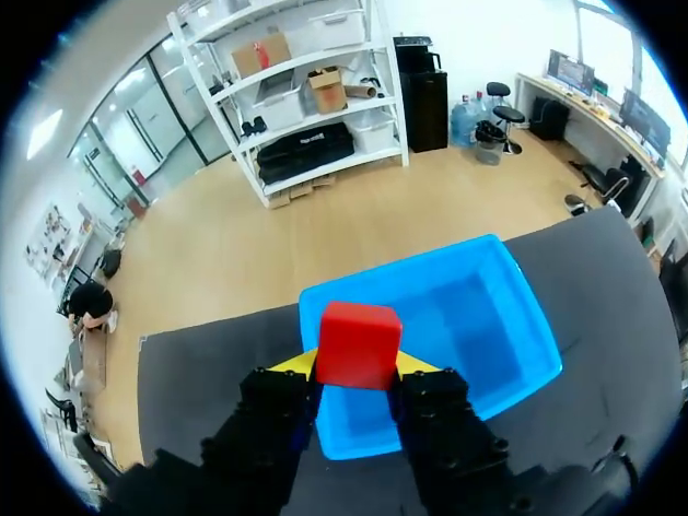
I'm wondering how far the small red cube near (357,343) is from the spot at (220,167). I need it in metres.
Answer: 3.114
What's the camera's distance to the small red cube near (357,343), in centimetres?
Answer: 8.8
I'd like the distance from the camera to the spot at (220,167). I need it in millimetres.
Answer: 2483
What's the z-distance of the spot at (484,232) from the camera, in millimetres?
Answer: 1140
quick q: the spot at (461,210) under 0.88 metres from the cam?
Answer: no
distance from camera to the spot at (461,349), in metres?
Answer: 0.218
